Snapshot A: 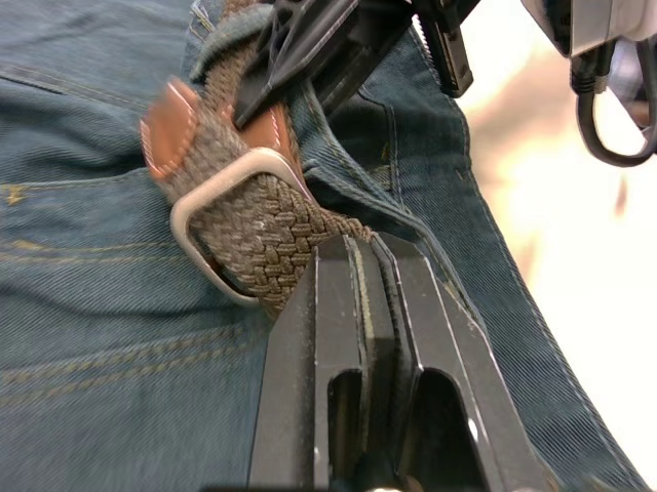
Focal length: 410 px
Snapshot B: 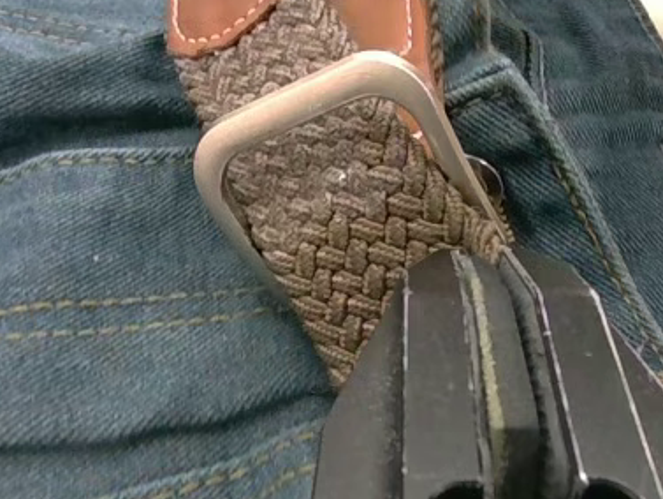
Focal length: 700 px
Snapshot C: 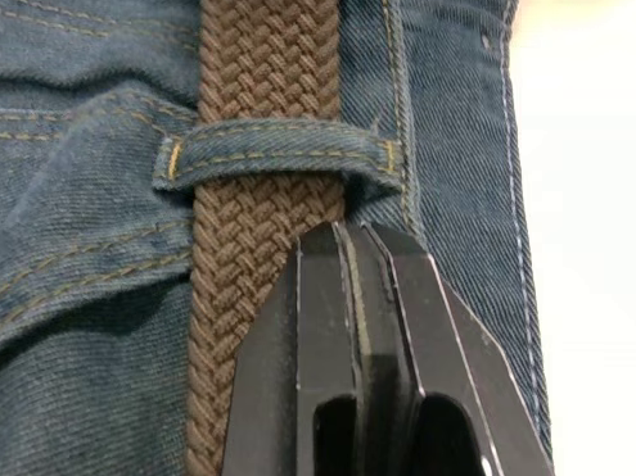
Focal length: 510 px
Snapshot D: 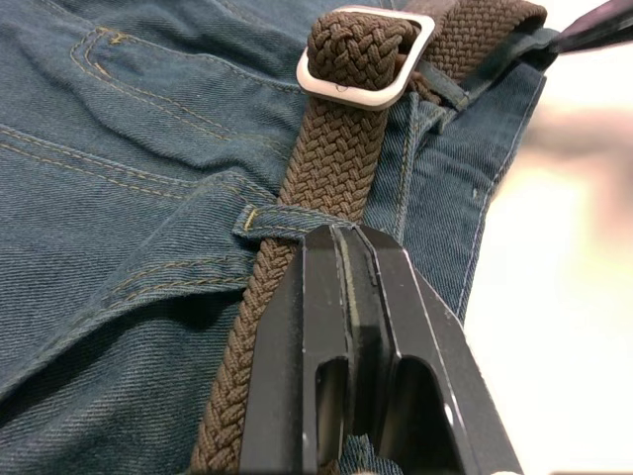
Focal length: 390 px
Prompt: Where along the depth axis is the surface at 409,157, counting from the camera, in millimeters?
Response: 121

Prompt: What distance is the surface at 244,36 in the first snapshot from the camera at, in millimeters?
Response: 136

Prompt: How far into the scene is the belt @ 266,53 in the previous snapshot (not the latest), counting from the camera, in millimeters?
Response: 101

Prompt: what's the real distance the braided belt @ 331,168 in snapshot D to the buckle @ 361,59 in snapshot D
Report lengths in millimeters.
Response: 29

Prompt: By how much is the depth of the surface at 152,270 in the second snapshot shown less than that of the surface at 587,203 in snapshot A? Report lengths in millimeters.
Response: 90

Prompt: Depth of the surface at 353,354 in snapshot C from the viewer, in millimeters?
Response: 60

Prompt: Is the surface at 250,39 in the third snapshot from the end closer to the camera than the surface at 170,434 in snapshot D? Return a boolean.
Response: False

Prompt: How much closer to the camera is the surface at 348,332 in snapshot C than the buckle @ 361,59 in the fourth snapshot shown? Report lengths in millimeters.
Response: 39

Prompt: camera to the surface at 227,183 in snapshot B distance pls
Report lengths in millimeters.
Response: 103

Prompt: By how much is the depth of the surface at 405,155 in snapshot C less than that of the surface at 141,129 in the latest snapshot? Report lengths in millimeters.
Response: 28

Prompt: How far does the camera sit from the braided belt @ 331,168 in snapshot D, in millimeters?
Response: 109

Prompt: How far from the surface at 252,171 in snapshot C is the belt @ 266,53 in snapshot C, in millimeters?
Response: 26

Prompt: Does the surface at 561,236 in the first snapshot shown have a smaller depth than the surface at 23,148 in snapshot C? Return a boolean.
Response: False

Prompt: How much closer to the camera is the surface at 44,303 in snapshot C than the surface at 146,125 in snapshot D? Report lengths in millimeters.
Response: 50

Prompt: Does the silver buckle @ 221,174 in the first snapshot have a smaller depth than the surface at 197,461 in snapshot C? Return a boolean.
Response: False

